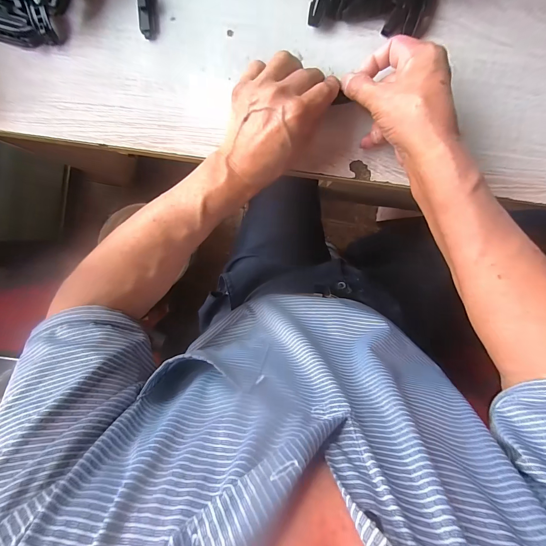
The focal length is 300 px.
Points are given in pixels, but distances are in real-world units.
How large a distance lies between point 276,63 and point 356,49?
4.46 inches

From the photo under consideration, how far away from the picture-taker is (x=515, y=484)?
198mm

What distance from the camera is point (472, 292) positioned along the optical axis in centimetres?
27.4

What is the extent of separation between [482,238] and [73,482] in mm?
338

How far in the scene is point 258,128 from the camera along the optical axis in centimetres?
27.0

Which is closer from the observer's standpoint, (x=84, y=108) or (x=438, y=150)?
(x=438, y=150)

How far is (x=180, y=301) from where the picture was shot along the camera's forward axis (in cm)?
105.1

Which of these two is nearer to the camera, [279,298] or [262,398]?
[262,398]

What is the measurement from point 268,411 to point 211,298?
302mm

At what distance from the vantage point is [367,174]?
33.7 centimetres

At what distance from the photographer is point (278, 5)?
311mm

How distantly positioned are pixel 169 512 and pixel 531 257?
313mm

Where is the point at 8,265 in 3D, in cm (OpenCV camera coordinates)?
(-100.2, -3.0, 106.1)

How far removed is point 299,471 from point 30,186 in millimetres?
1412

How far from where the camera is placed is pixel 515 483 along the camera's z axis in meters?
0.20

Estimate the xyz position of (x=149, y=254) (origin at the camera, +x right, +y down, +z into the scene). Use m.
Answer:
(-0.125, -0.019, 0.289)

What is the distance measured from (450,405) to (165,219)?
30.4 centimetres

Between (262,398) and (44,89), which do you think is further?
(44,89)

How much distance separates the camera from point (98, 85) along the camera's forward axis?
1.024ft

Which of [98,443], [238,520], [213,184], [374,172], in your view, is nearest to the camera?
[238,520]

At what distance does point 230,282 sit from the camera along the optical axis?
47.1 centimetres

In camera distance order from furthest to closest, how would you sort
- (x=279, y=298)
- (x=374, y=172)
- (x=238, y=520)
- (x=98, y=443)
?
(x=279, y=298) → (x=374, y=172) → (x=98, y=443) → (x=238, y=520)

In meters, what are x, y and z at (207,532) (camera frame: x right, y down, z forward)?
(-0.033, 0.125, 0.149)
